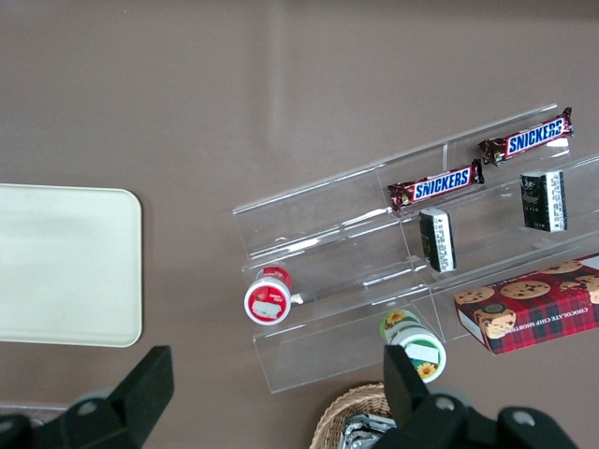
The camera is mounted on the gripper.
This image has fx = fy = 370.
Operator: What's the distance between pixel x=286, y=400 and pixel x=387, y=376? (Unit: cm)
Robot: 54.7
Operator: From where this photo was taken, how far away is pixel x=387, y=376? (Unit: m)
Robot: 0.134
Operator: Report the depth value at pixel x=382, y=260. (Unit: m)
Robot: 0.587
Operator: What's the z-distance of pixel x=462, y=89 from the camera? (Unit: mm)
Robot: 562
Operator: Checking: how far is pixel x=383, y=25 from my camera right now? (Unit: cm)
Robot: 55.5
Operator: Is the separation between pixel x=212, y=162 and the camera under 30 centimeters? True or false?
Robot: false
